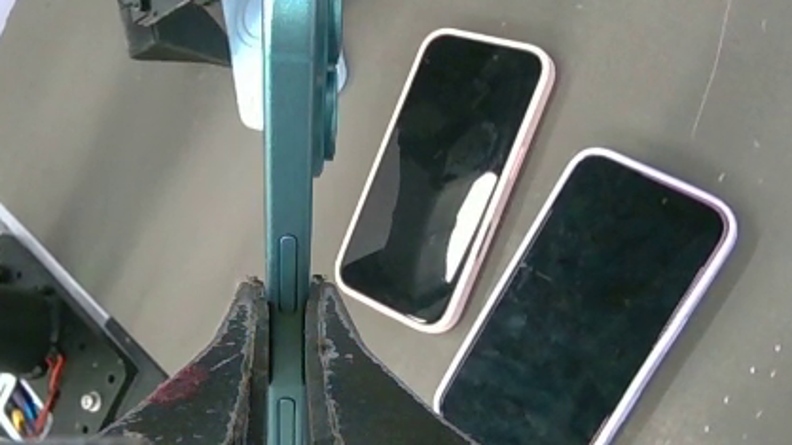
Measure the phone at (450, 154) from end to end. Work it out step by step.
Real size ≈ 15.0 cm
Endpoints: (387, 312), (497, 38)
Apparent size = √((497 - 387)² + (312 - 38)²) = 295 px
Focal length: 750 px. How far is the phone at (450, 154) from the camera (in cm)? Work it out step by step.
Distance = focal length × real size / apparent size = 750 × 15.0 / 295 = 38.1 cm
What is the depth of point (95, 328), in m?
0.516
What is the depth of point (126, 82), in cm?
56.4
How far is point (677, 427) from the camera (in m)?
0.304
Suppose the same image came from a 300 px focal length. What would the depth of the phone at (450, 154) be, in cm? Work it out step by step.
Distance = focal length × real size / apparent size = 300 × 15.0 / 295 = 15.3 cm
